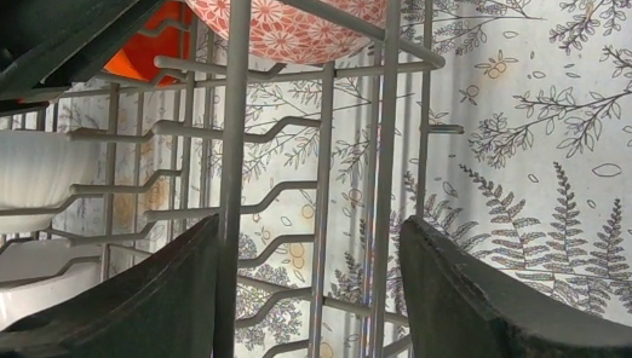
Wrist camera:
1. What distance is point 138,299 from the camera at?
3.4 in
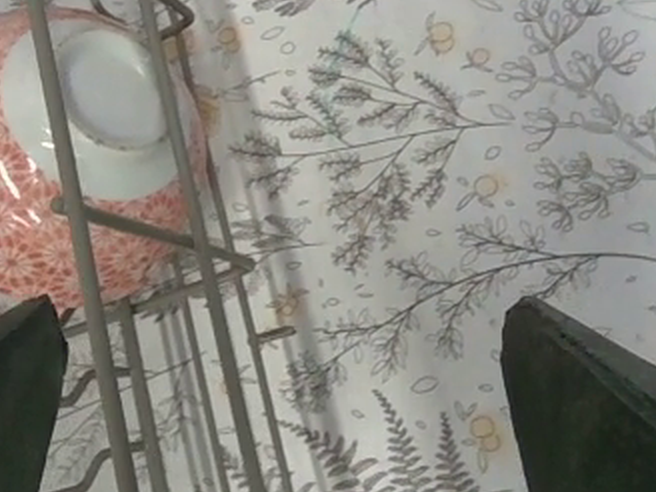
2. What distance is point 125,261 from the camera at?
11.7 in
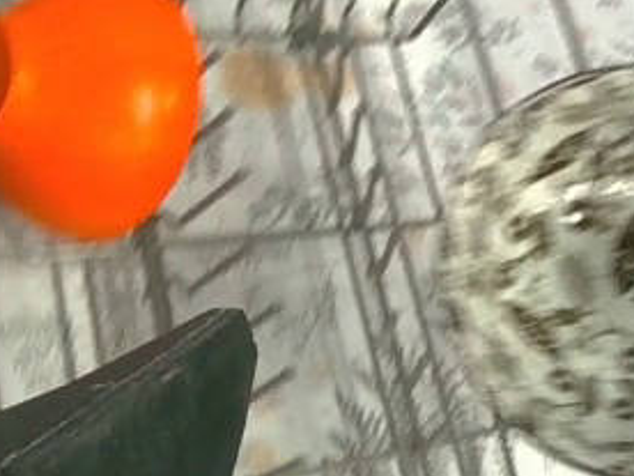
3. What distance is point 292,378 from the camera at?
19.4 in
